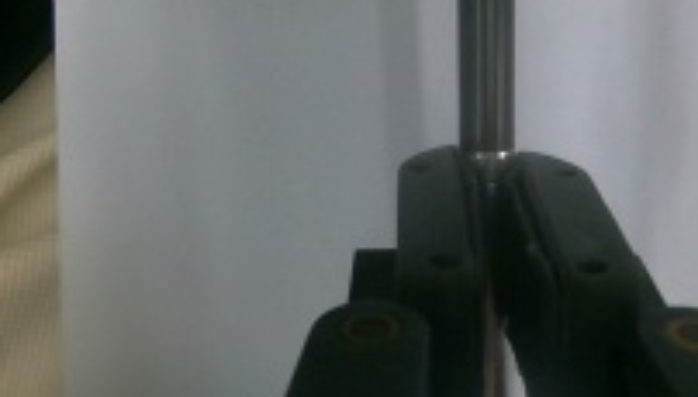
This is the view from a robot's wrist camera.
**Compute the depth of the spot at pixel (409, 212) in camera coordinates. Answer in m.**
Around 0.089 m.

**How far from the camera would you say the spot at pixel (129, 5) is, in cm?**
Around 16.3 cm.

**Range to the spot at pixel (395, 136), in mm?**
Around 158 mm.

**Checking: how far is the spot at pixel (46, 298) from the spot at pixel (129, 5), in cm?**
Around 11.4 cm.

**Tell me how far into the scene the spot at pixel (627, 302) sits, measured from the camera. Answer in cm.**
Around 7.3 cm.

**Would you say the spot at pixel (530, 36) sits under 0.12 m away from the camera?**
Nope.

